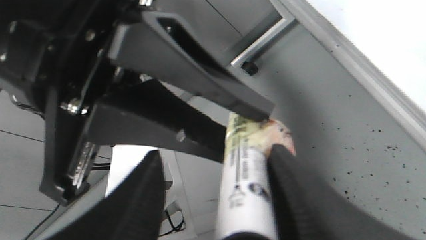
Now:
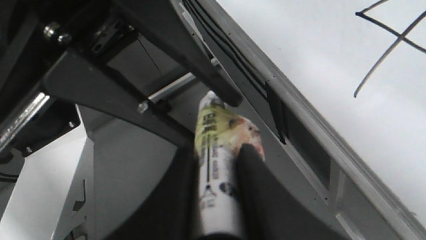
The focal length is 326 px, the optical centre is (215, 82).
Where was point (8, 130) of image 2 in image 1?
moved
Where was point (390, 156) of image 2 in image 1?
out of view
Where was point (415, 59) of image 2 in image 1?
out of view
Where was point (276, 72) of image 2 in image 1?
[340, 40]
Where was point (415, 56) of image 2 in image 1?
out of view
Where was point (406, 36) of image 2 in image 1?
out of view
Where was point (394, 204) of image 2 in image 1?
out of view
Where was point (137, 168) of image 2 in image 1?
hidden
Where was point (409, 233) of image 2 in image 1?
out of view
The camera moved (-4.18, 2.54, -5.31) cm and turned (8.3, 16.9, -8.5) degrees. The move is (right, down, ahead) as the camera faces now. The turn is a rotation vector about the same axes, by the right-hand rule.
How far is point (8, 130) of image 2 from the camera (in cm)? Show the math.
Match in image 1: it moved, so can't triangulate
Estimated depth ≈ 16.6 cm
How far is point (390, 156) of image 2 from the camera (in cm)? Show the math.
Match in image 1: out of view, so can't triangulate
Estimated depth ≈ 24.2 cm
